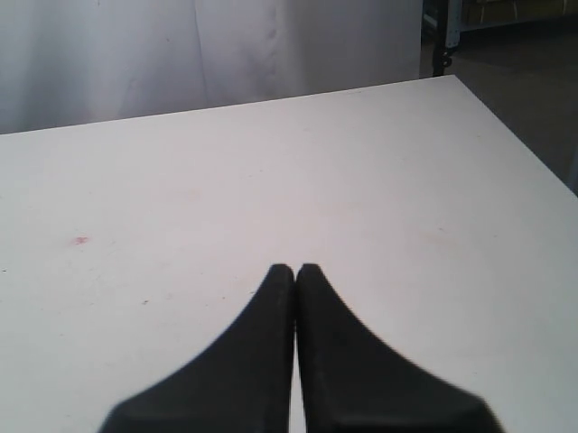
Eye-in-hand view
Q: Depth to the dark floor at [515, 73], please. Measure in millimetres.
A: 2323 millimetres
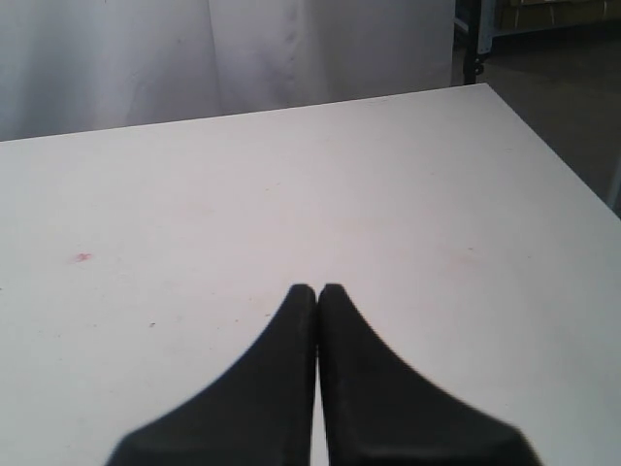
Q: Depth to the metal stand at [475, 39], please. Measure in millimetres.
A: 883 millimetres
